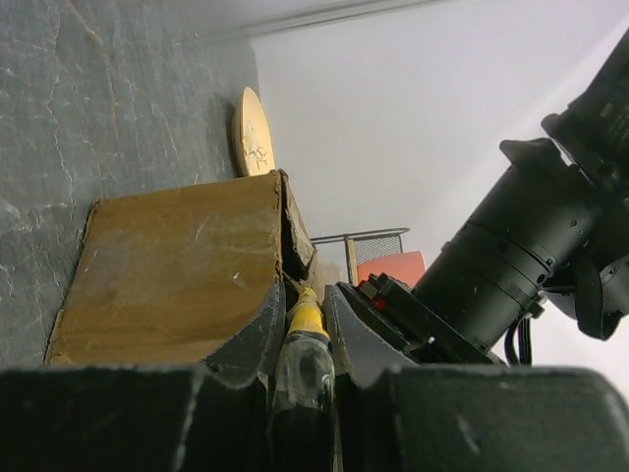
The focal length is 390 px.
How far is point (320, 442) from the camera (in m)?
0.069
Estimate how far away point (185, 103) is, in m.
0.441
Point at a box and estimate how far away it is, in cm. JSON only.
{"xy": [180, 265], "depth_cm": 22.2}
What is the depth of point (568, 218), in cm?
20.4
